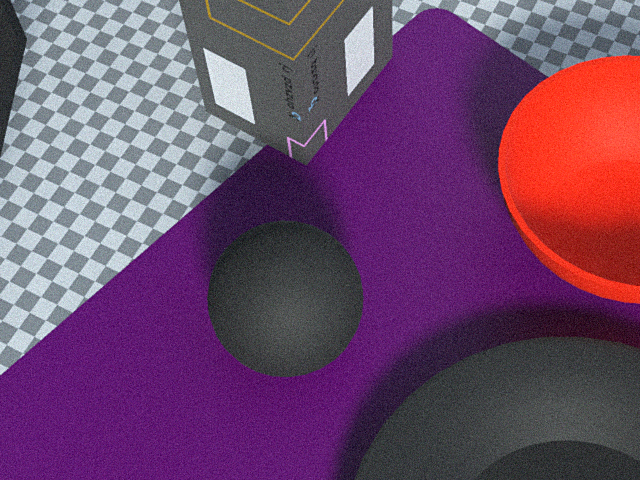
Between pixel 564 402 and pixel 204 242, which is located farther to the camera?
pixel 204 242

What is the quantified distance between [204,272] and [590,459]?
0.633 feet

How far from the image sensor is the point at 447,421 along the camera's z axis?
484mm

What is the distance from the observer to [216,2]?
497 millimetres

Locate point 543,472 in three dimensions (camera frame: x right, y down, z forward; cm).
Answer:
(9.3, 9.7, 48.1)

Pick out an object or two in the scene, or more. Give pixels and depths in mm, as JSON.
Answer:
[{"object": "ball", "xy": [285, 298], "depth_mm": 462}]

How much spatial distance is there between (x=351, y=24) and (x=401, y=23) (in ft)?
0.277

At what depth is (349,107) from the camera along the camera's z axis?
1.902 ft

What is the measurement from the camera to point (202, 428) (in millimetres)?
503

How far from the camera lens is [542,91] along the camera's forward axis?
52.4cm

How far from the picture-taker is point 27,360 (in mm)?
524

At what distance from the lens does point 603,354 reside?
0.489m

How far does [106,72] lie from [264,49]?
13.4 centimetres

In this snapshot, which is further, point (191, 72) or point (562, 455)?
point (191, 72)

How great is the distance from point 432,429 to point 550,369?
5.7 centimetres

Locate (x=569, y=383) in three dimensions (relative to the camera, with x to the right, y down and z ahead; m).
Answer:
(0.106, 0.061, 0.490)

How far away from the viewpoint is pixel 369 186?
22.05 inches
